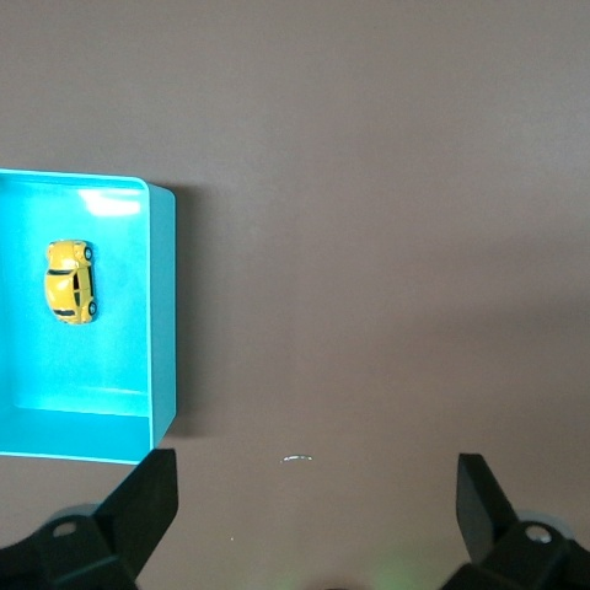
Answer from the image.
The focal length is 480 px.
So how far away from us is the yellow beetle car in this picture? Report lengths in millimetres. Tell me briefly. Looks like 573 mm.
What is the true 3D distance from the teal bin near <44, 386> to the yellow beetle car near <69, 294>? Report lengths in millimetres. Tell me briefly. roughly 152 mm
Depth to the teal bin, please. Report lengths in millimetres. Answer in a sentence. The teal bin sits about 632 mm away.
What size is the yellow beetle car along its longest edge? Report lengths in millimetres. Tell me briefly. Probably 102 mm.
